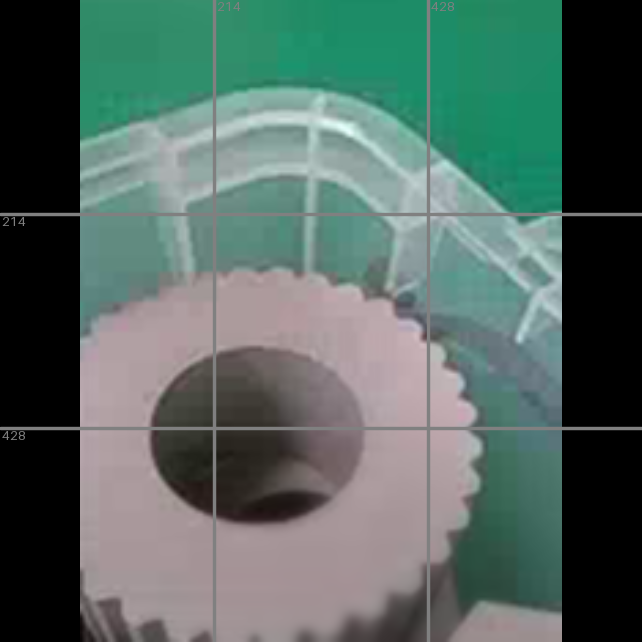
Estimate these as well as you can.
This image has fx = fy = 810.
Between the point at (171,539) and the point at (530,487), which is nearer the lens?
The point at (171,539).
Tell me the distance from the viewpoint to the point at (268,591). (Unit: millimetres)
About 161 millimetres.
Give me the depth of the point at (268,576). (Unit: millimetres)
About 163 millimetres.
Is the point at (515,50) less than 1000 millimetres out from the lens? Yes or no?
Yes.
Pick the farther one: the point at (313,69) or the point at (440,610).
The point at (313,69).
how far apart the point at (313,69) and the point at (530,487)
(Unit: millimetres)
About 339 millimetres.
